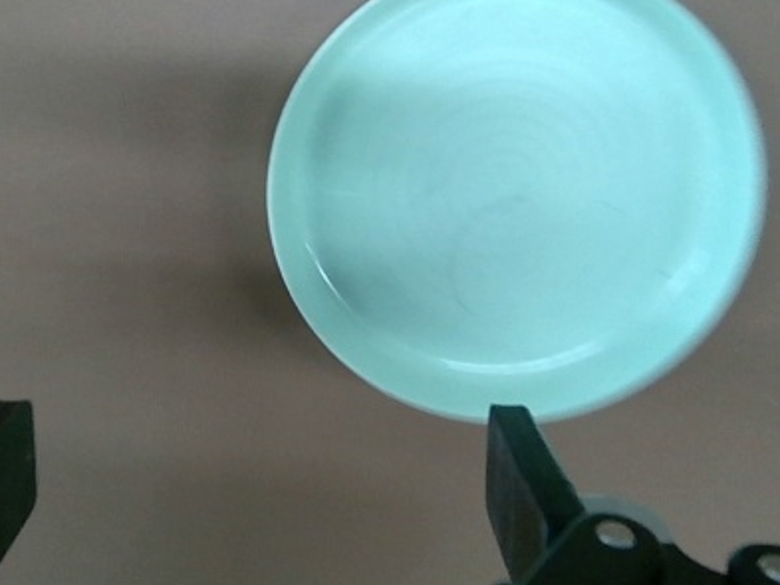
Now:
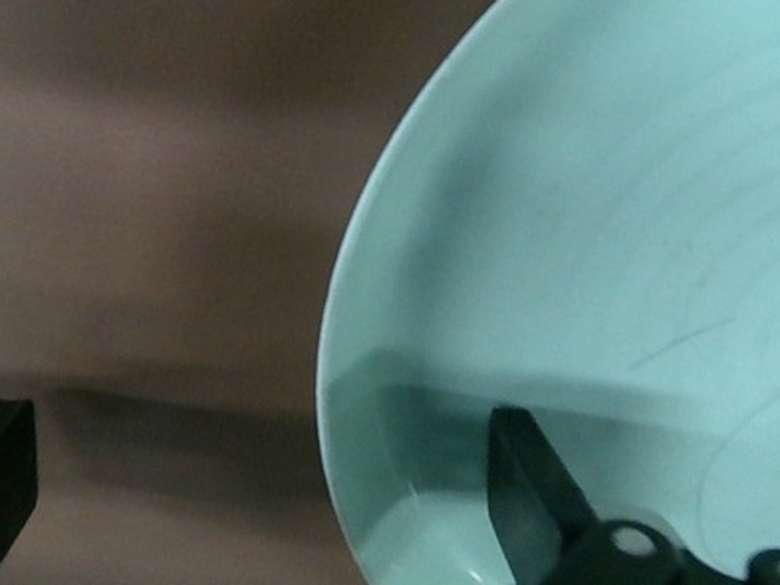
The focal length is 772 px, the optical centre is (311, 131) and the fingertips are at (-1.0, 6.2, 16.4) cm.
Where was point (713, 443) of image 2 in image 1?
[451, 242]
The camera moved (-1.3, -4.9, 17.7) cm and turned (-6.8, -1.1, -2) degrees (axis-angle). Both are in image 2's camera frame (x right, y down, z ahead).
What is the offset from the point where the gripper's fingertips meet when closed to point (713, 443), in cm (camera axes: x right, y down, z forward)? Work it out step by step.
In image 1: (451, 242)
Lens distortion: small
Corrected for the turn = (451, 242) rotated by (6.8, 1.1, 2) degrees = (463, 155)
Shift in y = 155 − 443 = -288 px
Pixels from centre = 155 − 131 = 24 px
Depth = (focal length × move down − pixels from centre × move ahead) / shift = (772 × (-4.9) − 24 × 17.7) / (-288) = (-3782.8 − 424.8) / (-288) = -4207.6 / (-288) = 14.6 cm
Right of the camera = (x − centre x) × depth / focal length = (713 − 311) × 14.6 / 772 = 7.6 cm
Down from the camera = (y − centre y) × depth / focal length = (443 − 131) × 14.6 / 772 = 5.9 cm
Offset = (right, down, depth) − fingertips = (7.6, 5.9, 14.6) − (-1.0, 6.2, 16.4) = (8.6, -0.3, -1.8) cm
Between the fingers? no
